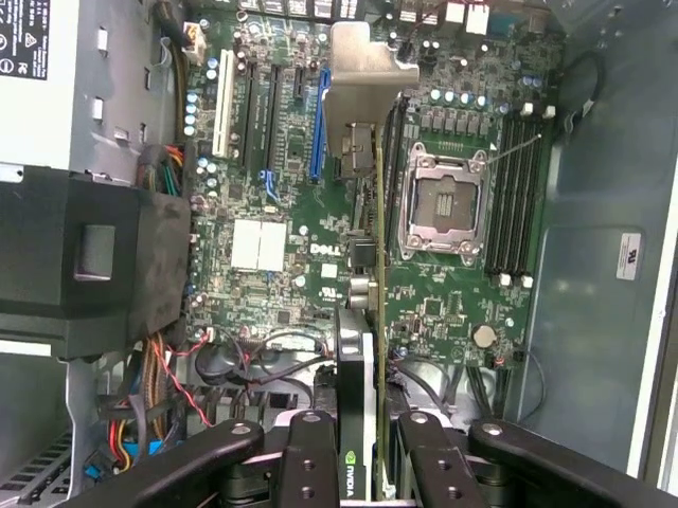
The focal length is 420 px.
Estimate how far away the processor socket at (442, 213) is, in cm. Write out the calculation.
True size: about 8.3 cm
Edge pixels: (439, 252), (447, 157)
Apparent size = sqrt((447 - 439)^2 + (252 - 157)^2) = 95 px
Distance from the camera = focal length * true size / apparent size = 420 * 8.3 / 95 = 36.7 cm
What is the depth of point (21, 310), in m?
0.220
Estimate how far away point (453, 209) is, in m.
0.368
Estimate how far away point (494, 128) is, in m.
0.367
